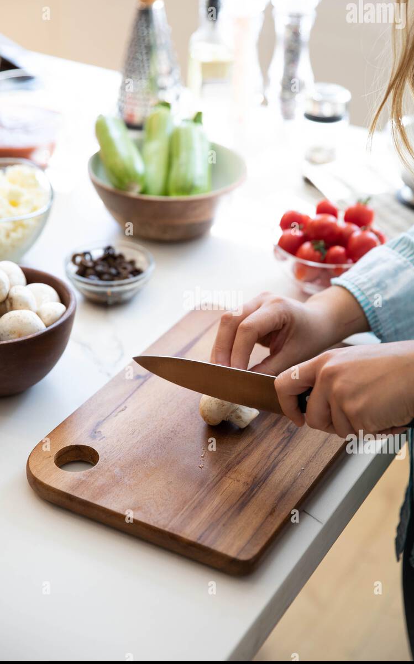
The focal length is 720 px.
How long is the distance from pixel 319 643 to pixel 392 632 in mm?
180

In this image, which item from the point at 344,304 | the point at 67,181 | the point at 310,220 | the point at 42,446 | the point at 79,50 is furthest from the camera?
the point at 79,50

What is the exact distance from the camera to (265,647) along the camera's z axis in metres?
1.65

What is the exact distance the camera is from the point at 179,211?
4.09 ft

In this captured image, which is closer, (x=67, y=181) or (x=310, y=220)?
(x=310, y=220)

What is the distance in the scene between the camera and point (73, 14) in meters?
3.57

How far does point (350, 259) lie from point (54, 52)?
3.14 meters

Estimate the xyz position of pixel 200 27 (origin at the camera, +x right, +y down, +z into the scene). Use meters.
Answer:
(-0.01, -0.71, 1.67)

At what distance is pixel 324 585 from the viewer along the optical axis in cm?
178

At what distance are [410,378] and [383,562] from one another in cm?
130

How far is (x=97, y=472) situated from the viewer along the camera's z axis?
0.82 meters

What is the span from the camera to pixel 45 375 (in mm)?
933

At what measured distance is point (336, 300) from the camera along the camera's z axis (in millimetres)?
1004

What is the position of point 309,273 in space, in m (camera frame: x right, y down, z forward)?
(0.17, -0.09, 1.16)

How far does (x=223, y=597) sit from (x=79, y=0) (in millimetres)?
3430

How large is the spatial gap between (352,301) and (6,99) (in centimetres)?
97

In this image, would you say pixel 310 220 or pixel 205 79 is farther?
pixel 205 79

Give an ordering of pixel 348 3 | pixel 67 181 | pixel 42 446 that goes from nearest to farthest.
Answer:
1. pixel 42 446
2. pixel 67 181
3. pixel 348 3

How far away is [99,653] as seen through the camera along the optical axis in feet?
2.19

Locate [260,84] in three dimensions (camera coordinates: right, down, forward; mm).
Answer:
(131, -610, 1764)

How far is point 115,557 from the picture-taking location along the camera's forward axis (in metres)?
0.76

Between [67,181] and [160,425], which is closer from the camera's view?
[160,425]

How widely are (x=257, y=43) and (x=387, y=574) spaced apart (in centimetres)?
227
